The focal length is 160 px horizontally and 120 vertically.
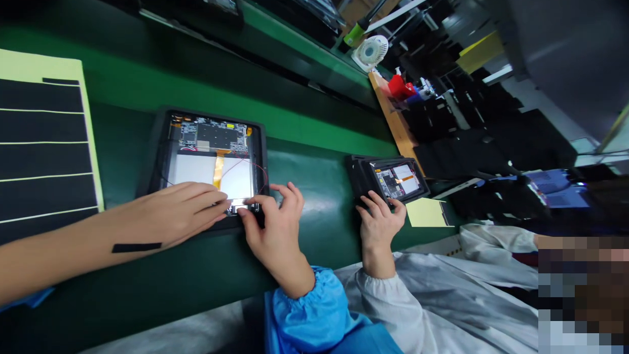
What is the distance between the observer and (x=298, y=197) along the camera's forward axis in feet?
0.795

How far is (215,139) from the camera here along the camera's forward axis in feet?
0.775

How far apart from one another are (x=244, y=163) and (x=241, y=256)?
0.187 metres

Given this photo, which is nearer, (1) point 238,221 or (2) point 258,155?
(1) point 238,221

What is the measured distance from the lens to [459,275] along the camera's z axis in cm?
46.6

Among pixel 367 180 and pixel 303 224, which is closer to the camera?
pixel 303 224

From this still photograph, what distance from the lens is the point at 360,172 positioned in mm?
401

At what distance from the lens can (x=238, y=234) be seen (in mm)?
233

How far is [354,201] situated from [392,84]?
84.0 cm

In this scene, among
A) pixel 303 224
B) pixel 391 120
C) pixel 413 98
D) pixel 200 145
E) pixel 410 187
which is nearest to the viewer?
pixel 200 145

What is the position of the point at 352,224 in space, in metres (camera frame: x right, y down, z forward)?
(0.088, 0.146, 0.382)

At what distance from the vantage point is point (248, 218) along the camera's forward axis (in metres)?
0.222

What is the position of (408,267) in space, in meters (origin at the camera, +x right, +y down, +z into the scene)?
(0.285, 0.367, 0.518)

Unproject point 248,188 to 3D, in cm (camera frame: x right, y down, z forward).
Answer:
(-10.6, 2.4, 24.8)

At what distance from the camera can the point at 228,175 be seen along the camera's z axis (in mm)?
231

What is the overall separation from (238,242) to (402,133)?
72.7cm

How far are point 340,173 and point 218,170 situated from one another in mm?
277

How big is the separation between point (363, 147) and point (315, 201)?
0.297m

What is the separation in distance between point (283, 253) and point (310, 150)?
0.276 meters

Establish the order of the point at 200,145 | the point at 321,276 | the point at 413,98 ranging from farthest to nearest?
1. the point at 413,98
2. the point at 321,276
3. the point at 200,145

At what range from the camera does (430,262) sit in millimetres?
546

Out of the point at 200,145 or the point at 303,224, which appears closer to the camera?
the point at 200,145

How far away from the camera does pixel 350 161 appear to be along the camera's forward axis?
420 millimetres
